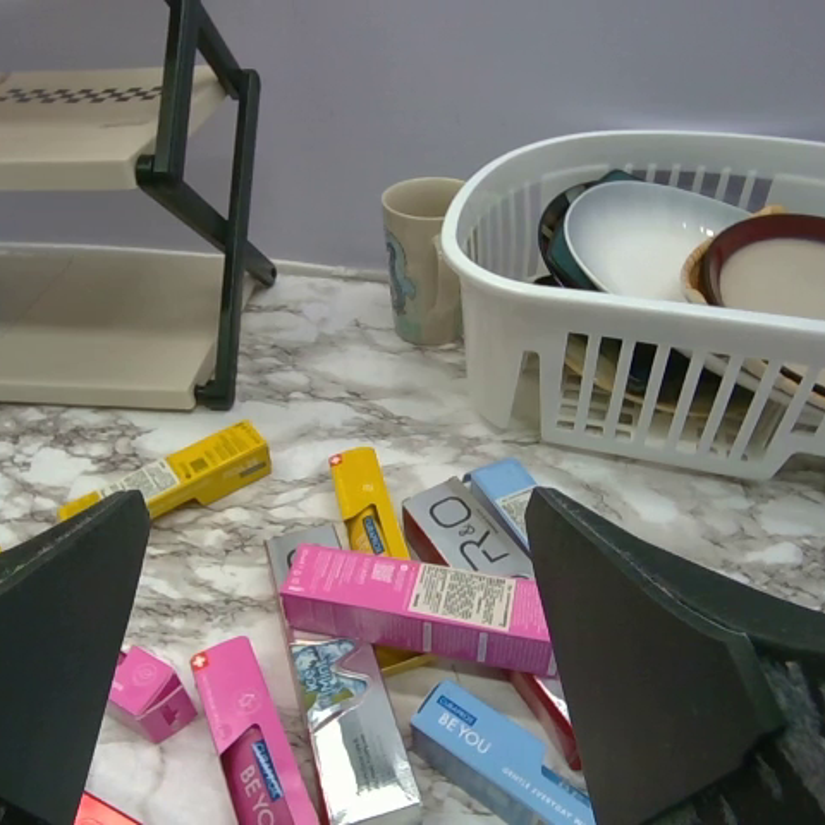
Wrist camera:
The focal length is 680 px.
Along the approach direction, how far must the gripper still advance to reach the matte yellow carton at pixel x=224, y=463 (inches)? Use a full sentence. Answer: The along-axis distance from the fingertips to the matte yellow carton at pixel x=224, y=463 works out to 8.9 in.
Side offset from my fingertips to the teal-blue carton at pixel x=471, y=743 (inches)? Use a full sentence. Answer: The left/right gap between the gripper fingers and the teal-blue carton at pixel x=471, y=743 measures 2.5 in to the right.
Estimate how far the matte yellow carton at pixel x=224, y=463 sits to the left or right of the gripper tips. Report lengths in inches. Use a full sentence. Answer: Compared with the fingertips, the matte yellow carton at pixel x=224, y=463 sits off to the side by 3.8 in to the left.
find the forward offset of the teal-blue carton at pixel x=471, y=743 from the fingertips along the gripper's pointing direction
Report lengths in inches. Use a full sentence. Answer: Along where the gripper points, the separation between its tips and the teal-blue carton at pixel x=471, y=743 is 0.5 in.
